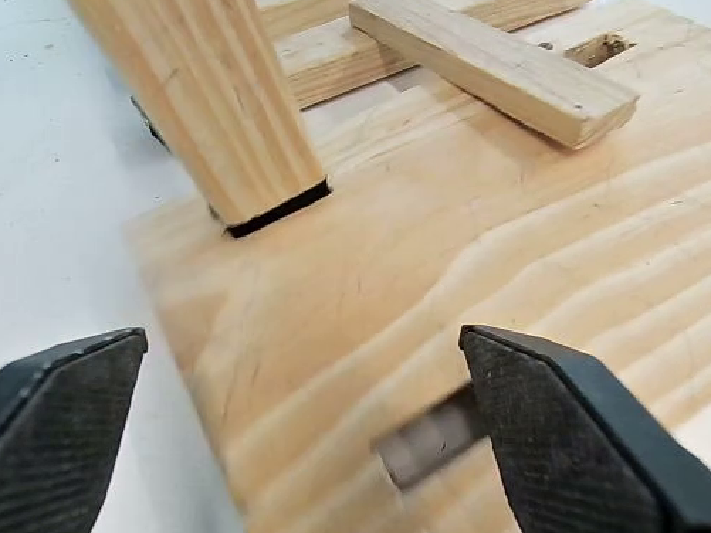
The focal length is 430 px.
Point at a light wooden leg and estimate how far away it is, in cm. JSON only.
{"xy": [182, 33], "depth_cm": 11.5}
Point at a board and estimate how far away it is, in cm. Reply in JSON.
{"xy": [311, 330], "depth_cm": 12.4}
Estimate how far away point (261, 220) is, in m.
0.149
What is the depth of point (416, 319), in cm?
12.2
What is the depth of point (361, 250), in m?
0.137
